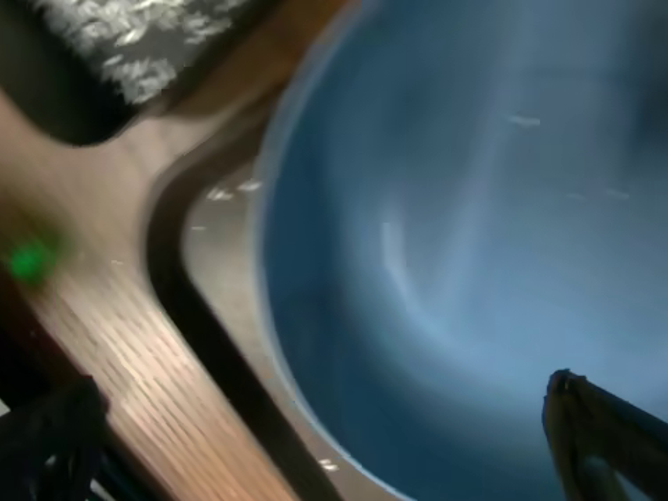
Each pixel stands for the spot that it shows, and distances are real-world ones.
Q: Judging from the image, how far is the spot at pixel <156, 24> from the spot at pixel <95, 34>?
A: ~2.5 centimetres
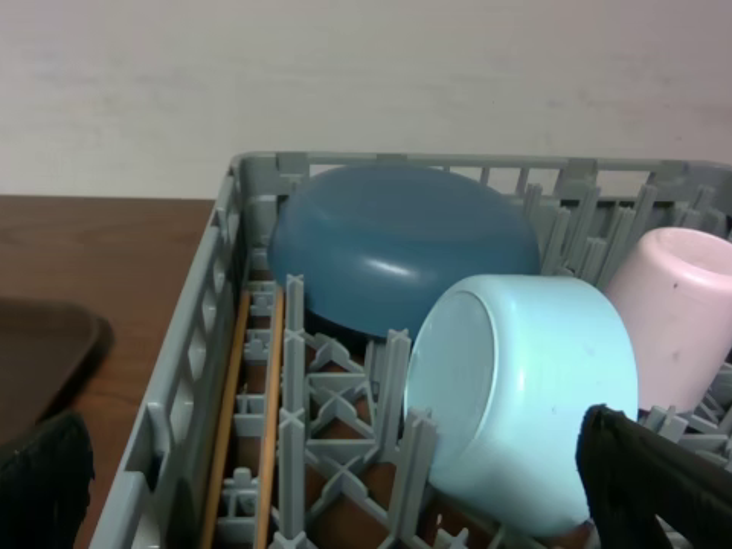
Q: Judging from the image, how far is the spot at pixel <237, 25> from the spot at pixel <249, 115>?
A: ~9.2 centimetres
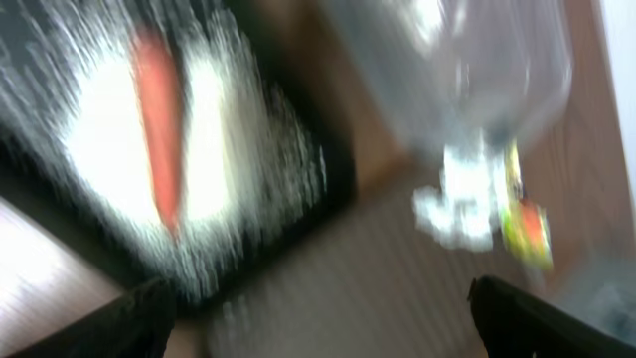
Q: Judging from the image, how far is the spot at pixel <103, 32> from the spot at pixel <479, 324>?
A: ~25.7 centimetres
